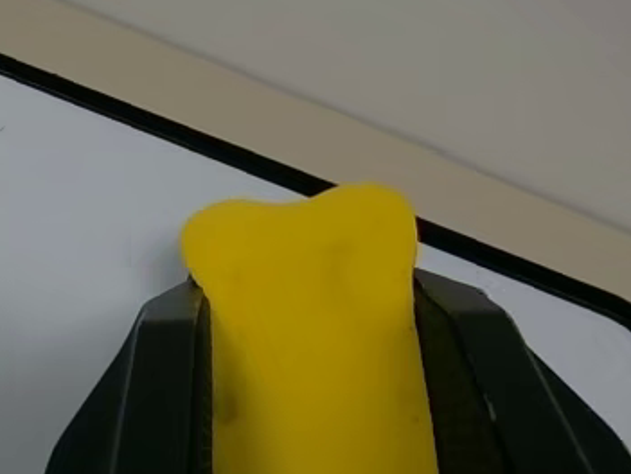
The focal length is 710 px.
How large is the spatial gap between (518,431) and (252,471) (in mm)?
32

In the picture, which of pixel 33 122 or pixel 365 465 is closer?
pixel 365 465

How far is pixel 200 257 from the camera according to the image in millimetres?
97

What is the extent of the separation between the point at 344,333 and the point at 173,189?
0.05m

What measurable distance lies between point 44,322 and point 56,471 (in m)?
0.05

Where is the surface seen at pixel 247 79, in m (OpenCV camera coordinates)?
(-0.014, -0.032, 0.146)

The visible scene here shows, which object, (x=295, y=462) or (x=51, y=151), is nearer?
(x=295, y=462)

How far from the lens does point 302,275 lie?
96 millimetres

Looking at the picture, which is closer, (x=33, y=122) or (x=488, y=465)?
(x=488, y=465)

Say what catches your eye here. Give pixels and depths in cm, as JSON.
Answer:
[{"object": "eraser", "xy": [322, 399], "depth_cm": 8.8}]

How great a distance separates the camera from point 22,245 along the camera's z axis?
113 millimetres

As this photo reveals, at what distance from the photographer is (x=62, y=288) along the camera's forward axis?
111 mm

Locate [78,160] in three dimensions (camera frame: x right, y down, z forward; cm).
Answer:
(-4.2, -1.3, 12.2)

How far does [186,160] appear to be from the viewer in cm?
12.6

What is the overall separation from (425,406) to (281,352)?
19mm

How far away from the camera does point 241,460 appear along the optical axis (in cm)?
8.4

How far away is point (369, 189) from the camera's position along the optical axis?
104 millimetres

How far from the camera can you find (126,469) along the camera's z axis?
0.202 ft
